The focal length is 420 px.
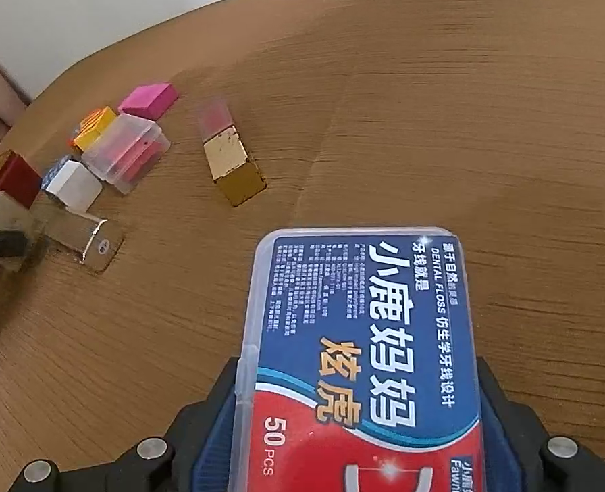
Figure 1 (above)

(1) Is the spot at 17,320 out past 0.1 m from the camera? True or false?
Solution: true
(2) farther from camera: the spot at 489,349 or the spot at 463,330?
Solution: the spot at 489,349
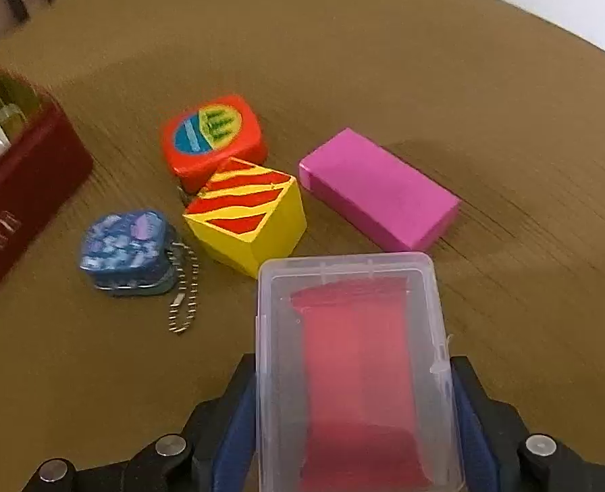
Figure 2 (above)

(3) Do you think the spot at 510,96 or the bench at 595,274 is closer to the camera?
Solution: the bench at 595,274
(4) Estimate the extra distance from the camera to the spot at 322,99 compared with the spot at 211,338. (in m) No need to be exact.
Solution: 0.07 m
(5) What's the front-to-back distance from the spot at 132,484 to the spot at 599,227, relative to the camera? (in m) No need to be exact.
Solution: 0.09 m
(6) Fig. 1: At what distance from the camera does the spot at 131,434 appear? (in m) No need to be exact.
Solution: 0.16 m
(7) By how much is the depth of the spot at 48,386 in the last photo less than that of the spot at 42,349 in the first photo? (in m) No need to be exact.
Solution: 0.07 m
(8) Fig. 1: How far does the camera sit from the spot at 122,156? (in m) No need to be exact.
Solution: 0.27 m
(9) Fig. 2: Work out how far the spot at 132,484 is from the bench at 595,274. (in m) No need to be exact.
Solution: 0.18 m
